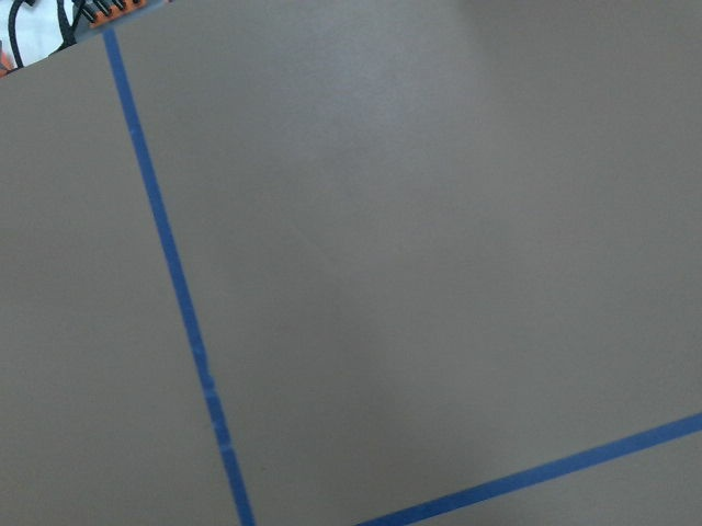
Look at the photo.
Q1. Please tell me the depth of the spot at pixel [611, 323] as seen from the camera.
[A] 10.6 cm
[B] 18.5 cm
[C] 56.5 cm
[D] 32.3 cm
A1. D

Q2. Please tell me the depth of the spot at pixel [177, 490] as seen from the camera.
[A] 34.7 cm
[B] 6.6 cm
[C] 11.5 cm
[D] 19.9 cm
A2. A

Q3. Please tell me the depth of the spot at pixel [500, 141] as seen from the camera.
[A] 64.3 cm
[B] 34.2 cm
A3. B

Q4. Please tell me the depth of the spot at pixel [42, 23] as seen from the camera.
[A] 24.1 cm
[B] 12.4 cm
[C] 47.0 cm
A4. C

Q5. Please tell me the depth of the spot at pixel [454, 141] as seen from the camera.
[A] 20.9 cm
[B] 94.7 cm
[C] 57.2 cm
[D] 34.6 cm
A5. D

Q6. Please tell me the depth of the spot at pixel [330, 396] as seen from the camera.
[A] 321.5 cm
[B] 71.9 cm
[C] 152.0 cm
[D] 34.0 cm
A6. D

